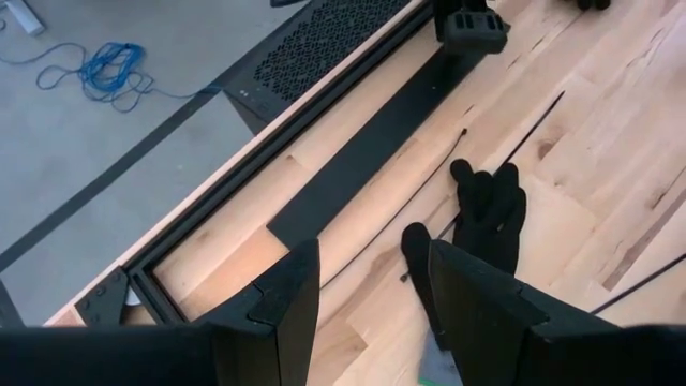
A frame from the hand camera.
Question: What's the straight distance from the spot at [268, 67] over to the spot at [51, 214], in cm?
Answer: It's about 125.2 centimeters.

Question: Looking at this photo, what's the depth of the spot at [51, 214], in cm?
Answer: 141.4 centimeters or so.

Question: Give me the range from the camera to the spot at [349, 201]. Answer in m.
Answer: Roughly 0.397 meters.

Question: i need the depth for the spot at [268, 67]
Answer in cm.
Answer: Close to 80.8 centimeters.

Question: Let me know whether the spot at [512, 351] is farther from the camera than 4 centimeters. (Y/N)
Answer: Y.

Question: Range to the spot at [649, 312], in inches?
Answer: About 13.0 inches from the camera.

